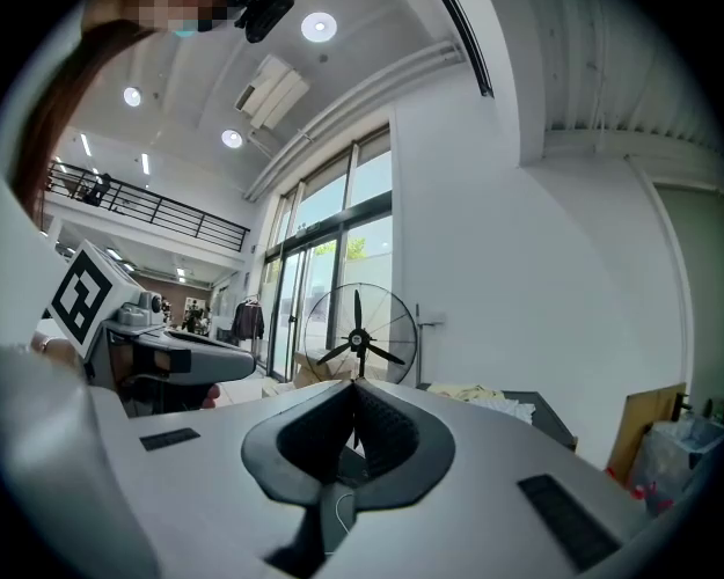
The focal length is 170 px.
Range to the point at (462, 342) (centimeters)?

102.8 cm.

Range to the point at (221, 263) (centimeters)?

372.6 cm.

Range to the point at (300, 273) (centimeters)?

280.5 cm.

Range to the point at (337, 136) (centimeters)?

261.5 cm.

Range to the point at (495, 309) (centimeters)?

95.1 cm.

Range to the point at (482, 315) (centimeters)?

99.2 cm.

